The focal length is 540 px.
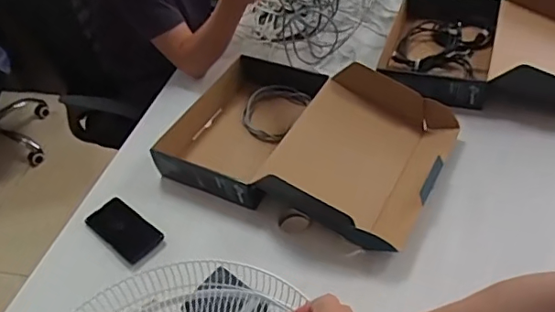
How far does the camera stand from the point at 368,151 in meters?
1.10

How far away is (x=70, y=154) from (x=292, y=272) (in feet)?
4.86

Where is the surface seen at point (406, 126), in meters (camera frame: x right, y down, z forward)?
(0.261, -0.059, 1.078)

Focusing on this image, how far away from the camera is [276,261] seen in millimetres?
934

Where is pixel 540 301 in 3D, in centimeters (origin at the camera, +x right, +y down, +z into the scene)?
(21.6, 12.0, 43.3)

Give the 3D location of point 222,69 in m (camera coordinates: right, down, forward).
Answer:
(-0.130, -0.204, 1.283)

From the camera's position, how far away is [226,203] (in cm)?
103.3

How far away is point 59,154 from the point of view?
213.4cm

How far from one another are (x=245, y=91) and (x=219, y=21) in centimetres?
21.7

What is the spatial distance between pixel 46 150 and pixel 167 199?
4.116ft

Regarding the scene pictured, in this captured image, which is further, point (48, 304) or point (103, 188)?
point (103, 188)

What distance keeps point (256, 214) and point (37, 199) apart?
142.7 centimetres

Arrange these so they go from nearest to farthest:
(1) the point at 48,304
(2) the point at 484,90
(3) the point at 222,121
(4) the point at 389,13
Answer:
(1) the point at 48,304, (2) the point at 484,90, (3) the point at 222,121, (4) the point at 389,13

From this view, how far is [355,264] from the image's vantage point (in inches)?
35.73

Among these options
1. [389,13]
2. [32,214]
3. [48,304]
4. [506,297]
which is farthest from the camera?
[32,214]

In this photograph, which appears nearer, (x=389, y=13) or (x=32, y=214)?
(x=389, y=13)

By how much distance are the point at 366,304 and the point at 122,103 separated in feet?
2.79

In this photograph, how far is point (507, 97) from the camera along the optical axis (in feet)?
3.47

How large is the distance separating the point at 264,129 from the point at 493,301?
72.2 cm

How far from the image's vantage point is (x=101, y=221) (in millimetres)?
1043

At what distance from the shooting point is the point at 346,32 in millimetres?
1308

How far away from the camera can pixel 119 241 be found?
1012mm
